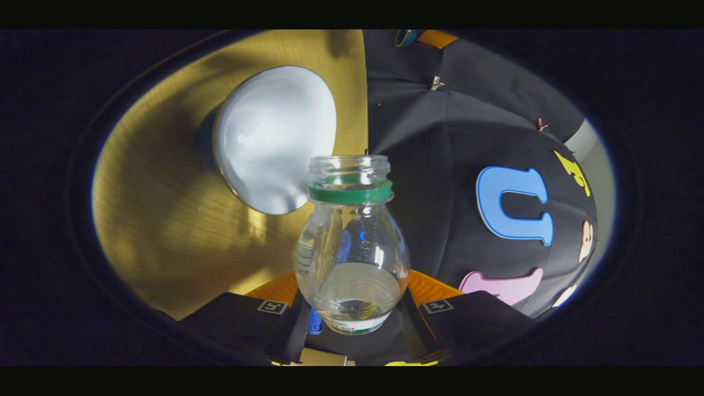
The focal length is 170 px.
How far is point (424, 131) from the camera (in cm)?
43.5
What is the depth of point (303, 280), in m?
0.087
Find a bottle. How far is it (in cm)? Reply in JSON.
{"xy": [353, 263], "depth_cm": 8.0}
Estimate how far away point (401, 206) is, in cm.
47.3
